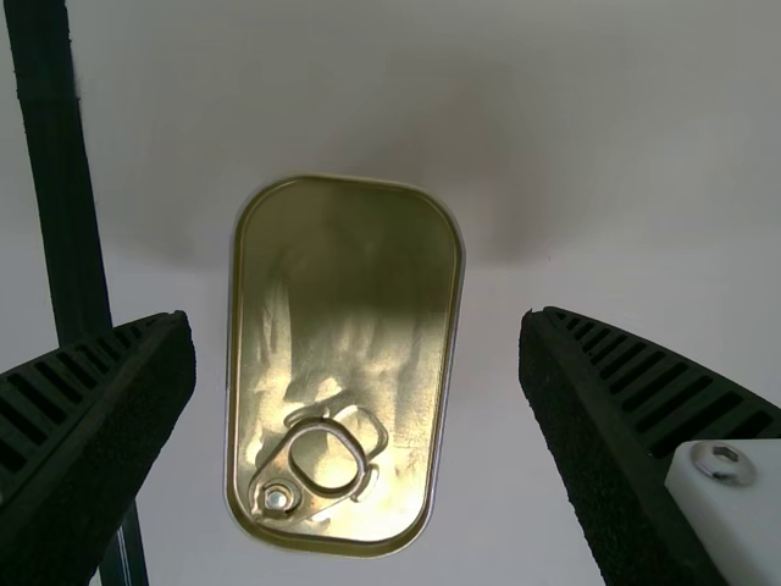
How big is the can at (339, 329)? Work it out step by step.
Physical size ≈ 9.9 cm
Opposite edges: (315, 551), (356, 180)
Size in the image = sqrt((356 - 315)^2 + (551 - 180)^2) = 373 px
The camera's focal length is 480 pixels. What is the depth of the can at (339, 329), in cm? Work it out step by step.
Distance from the camera = focal length * physical size / size in the image = 480 * 9.9 / 373 = 12.7 cm
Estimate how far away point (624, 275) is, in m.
0.165
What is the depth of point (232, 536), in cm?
18.3
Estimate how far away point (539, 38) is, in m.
0.151
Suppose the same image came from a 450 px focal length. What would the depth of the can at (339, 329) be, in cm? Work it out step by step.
Distance from the camera = focal length * physical size / size in the image = 450 * 9.9 / 373 = 11.9 cm
